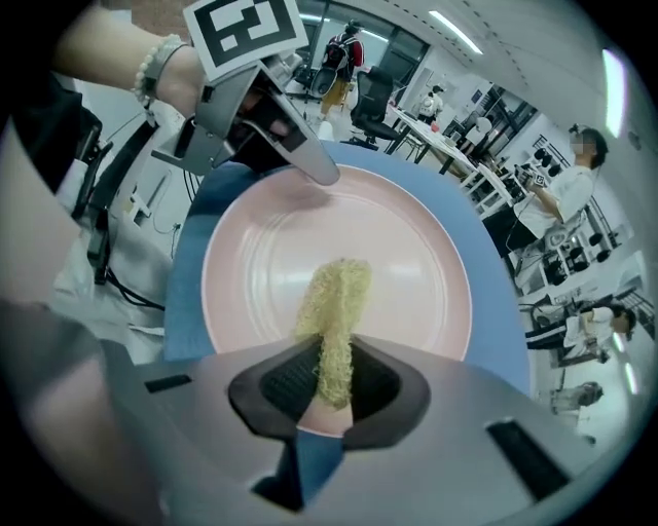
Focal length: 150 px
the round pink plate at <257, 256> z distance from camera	0.127 m
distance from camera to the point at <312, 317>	0.121 m
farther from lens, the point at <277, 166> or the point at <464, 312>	the point at <277, 166>
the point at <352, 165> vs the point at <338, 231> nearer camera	the point at <338, 231>
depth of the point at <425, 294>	0.154 m
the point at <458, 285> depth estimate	0.149 m
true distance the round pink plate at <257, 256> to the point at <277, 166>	0.112 m
